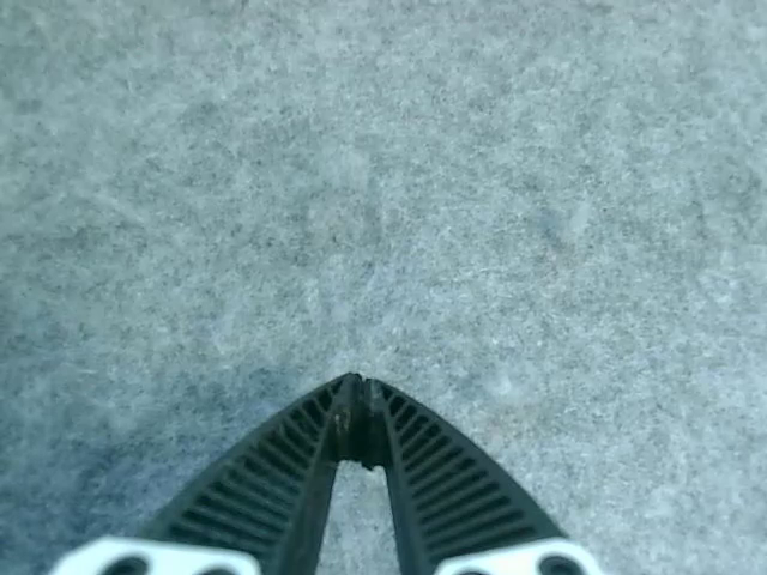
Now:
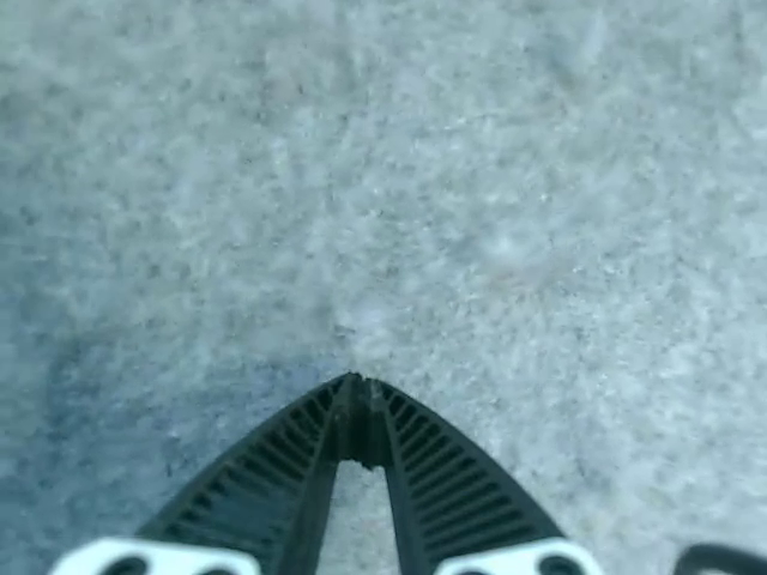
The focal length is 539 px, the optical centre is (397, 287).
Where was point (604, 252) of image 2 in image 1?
[592, 396]
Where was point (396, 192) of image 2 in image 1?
[411, 331]
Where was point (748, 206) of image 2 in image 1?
[716, 363]
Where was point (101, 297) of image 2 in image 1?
[139, 410]
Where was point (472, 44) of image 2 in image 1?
[480, 213]
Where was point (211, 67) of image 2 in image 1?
[261, 217]
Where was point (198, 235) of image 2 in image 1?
[234, 358]
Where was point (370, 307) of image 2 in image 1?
hidden
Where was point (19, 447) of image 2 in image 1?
[42, 551]
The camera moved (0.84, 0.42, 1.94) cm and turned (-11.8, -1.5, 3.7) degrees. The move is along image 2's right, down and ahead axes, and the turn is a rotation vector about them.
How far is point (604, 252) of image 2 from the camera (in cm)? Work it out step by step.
In image 1: (592, 396)
Lens distortion: small
Without the rotation = (592, 396) rotated by (11.8, 1.5, -3.7) degrees = (608, 271)
Shift in y = 271 − 252 = 19 px
Pixels from centre = 271 − 287 = -16 px
Depth = (focal length × move down − pixels from centre × move ahead) / shift = (539 × 0.42 − (-16) × 1.94) / 19 = (226.38 − (-31.04)) / 19 = 257.42 / 19 = 13.5 cm
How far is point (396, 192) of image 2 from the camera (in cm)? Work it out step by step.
In image 1: (411, 331)
Lens distortion: small
Without the rotation = (411, 331) rotated by (11.8, 1.5, -3.7) degrees = (424, 218)
Shift in x = 424 − 396 = 28 px
Pixels from centre = 424 − 397 = 27 px
Depth = (focal length × move right − pixels from centre × move ahead) / shift = (539 × 0.84 − 27 × 1.94) / 28 = (452.76 − 52.38) / 28 = 400.38 / 28 = 14.3 cm
